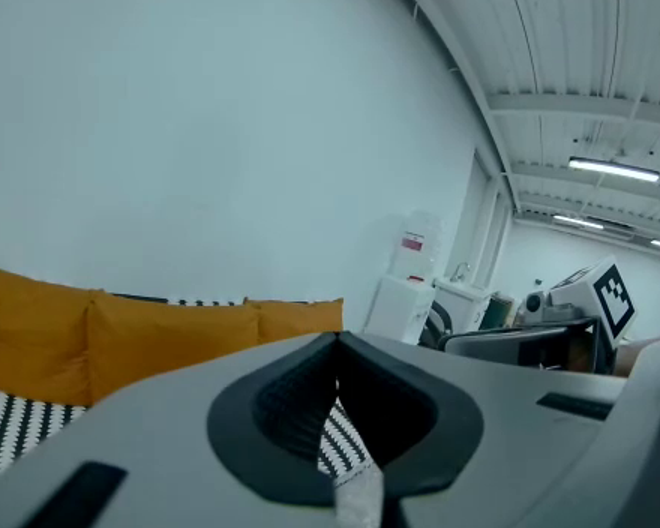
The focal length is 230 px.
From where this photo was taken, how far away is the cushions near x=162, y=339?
54.2 centimetres
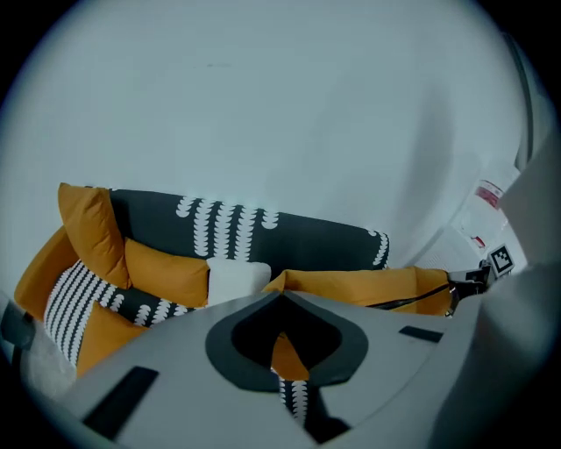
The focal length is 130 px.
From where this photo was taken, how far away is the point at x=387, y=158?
31.1 centimetres
